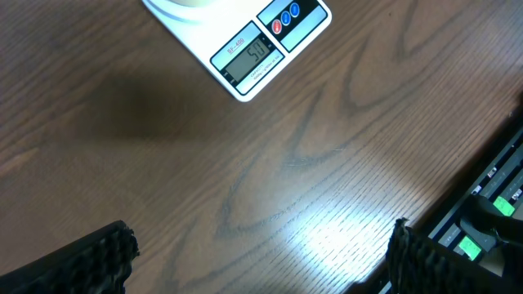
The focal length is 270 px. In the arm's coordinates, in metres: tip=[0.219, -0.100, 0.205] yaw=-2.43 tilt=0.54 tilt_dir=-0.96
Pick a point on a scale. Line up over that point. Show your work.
Scale: at (246, 36)
Spot straight below the gripper: (252, 191)
Offset right in the picture ≈ -0.009 m
Offset up in the picture ≈ 0.174 m
Picture right, in the arm's axes = (cos(yaw), sin(yaw)) = (cos(-2.43), sin(-2.43)) = (-0.757, -0.653)
Picture up, in the arm's axes = (-sin(yaw), cos(yaw)) = (0.653, -0.757)
Move = offset right × picture right + offset up × picture up = -0.009 × (-0.757, -0.653) + 0.174 × (0.653, -0.757) = (0.120, -0.126) m
New position = tip + move = (0.219, -0.100) + (0.120, -0.126) = (0.339, -0.226) m
Length of the move = √(0.120² + (-0.126)²) = 0.174 m
Lined up already (within 0.02 m)? 0.174 ≥ 0.02, so no
